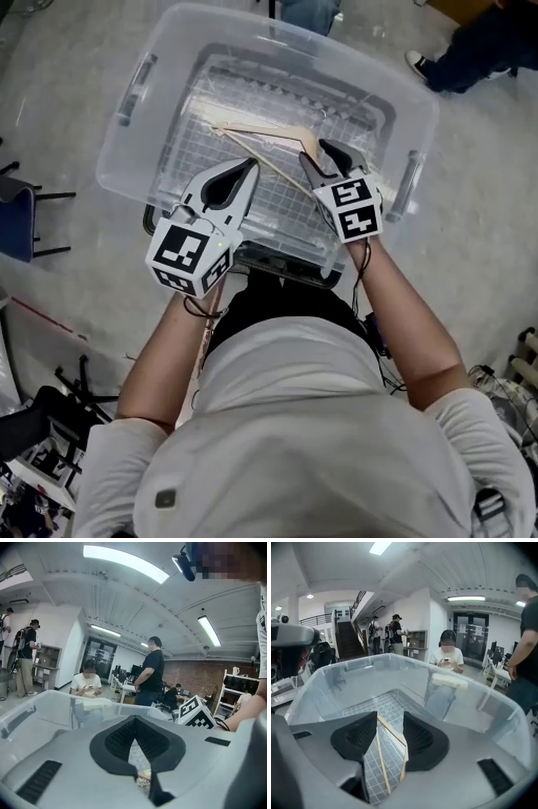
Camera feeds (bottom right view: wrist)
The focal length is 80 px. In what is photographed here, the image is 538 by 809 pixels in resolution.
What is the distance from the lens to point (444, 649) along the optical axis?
0.948 m

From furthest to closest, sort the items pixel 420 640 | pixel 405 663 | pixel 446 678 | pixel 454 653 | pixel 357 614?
pixel 357 614
pixel 420 640
pixel 454 653
pixel 405 663
pixel 446 678

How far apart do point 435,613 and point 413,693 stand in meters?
3.099

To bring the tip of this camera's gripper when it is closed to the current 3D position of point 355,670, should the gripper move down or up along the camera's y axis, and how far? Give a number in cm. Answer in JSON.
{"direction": "up", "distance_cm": 7.5}

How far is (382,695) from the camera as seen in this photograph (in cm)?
55.8

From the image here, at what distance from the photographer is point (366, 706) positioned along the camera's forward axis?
44.5 centimetres

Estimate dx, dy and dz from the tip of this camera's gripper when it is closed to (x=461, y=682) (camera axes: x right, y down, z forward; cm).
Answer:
(19.5, -3.1, 11.0)

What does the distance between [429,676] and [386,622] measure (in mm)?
4459

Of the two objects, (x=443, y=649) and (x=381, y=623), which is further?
(x=381, y=623)

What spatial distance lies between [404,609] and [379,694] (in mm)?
3557

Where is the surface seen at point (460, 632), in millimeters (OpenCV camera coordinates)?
(3147, -2283, 3577)

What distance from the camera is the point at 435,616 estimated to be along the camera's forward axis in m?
2.365

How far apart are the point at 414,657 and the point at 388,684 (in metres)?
2.272

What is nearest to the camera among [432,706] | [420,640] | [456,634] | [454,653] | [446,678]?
[446,678]

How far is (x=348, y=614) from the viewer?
17.637 feet

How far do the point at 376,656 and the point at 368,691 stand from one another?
0.236 metres

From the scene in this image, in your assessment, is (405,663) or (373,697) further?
(373,697)

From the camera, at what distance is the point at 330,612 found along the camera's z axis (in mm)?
3707

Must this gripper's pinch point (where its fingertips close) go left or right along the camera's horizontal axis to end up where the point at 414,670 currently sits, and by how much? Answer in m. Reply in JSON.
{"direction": "right", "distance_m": 0.070}

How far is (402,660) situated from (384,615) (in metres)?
4.641

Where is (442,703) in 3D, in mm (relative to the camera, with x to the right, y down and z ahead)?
(149, 108, 286)

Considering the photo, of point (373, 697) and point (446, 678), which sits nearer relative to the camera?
point (446, 678)

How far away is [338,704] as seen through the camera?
35.4 cm

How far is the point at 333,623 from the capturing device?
244.8 centimetres

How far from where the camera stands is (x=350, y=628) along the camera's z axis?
4.446 meters

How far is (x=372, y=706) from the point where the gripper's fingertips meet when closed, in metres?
0.421

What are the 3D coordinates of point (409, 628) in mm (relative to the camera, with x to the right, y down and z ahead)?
(257, -1858, 2845)
